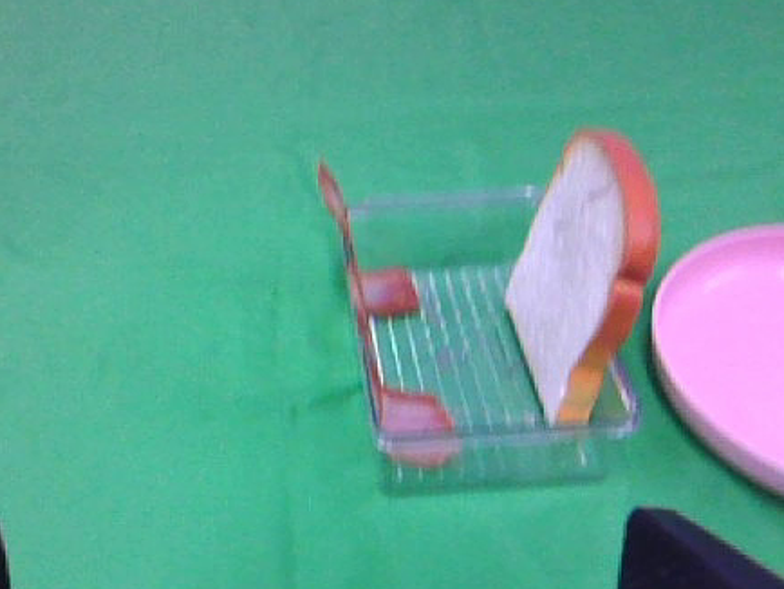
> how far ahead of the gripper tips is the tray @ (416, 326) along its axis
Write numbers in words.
forty-two centimetres
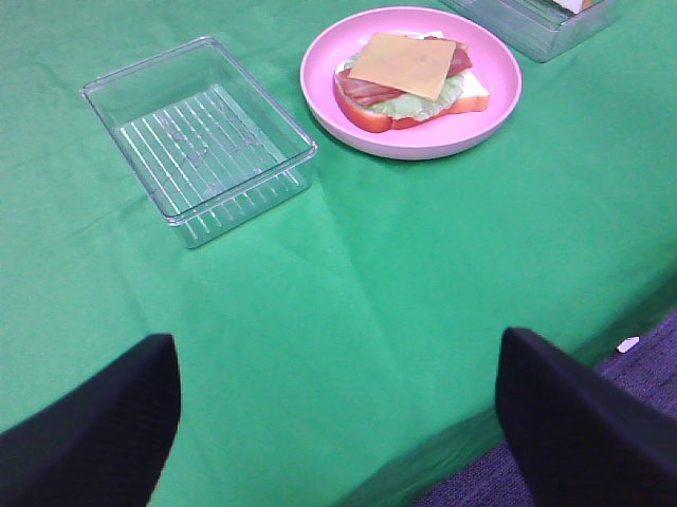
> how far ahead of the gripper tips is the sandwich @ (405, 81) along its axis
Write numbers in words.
forty-one centimetres
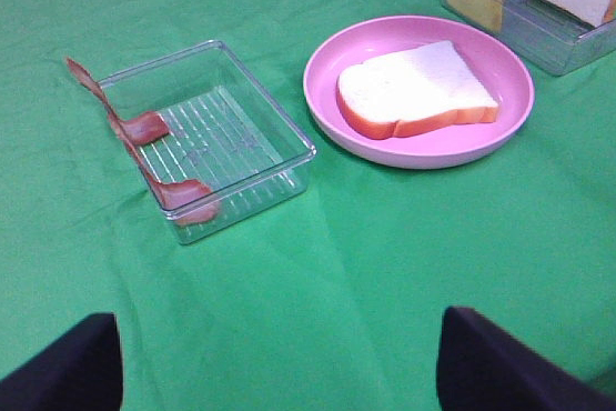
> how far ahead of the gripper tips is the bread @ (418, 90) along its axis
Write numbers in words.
forty-one centimetres
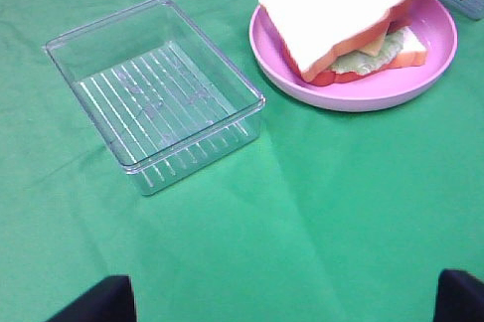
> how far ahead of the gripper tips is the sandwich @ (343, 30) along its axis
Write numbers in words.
thirty-eight centimetres
